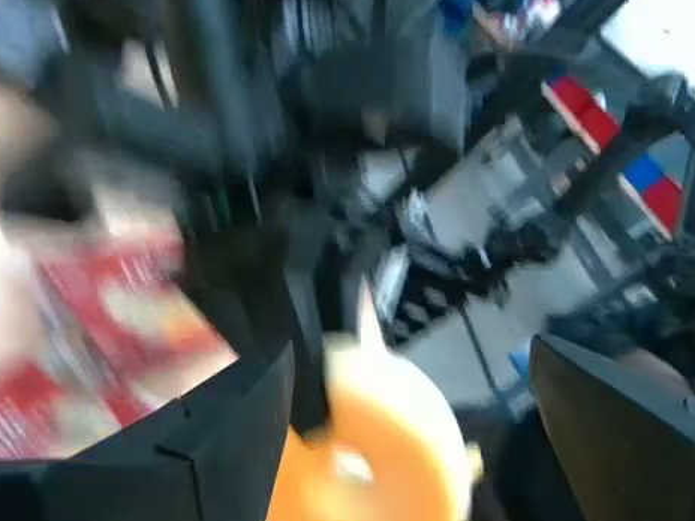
<question>left/right distance from the fingertips to the doughnut at (355, 467)</question>
<answer>1.3 cm left</answer>
<question>I'd like the distance from the camera to the doughnut at (355, 467).
[A] 33.0 cm
[B] 67.0 cm
[C] 16.3 cm
[D] 8.0 cm</question>
<answer>C</answer>
<question>In the gripper's camera frame: up or down to point at the doughnut at (355, 467)?
[A] up
[B] down</question>
<answer>B</answer>
